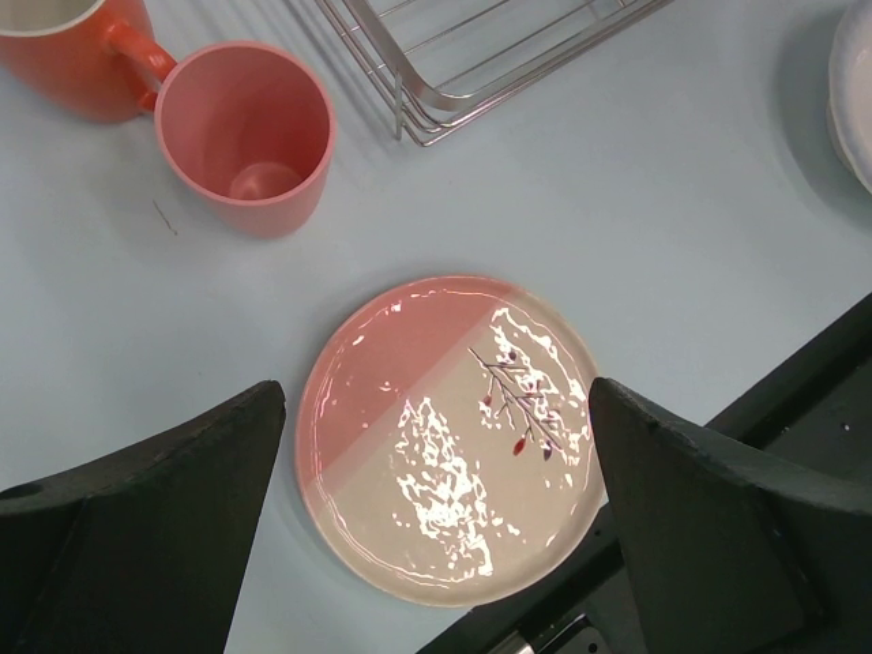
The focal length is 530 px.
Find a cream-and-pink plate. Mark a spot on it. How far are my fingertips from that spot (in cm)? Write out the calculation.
Where the fingertips would meet: pixel (434, 394), depth ≈ 14.9 cm
Cream-and-pink plate: pixel (450, 476), depth ≈ 33.8 cm
Forward = object depth - fingertip depth = 33.8 - 14.9 = 18.9 cm
Right of the fingertips ≈ 0.8 cm
Down from the fingertips ≈ 7.4 cm
Straight-line distance = √(forward² + right² + down²) = √(18.9² + 0.8² + 7.4²) = 20.3 cm
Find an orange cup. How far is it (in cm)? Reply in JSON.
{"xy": [86, 53], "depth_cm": 24.6}
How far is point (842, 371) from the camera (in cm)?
42.6
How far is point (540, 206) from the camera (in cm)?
37.8
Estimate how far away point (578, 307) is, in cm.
37.7
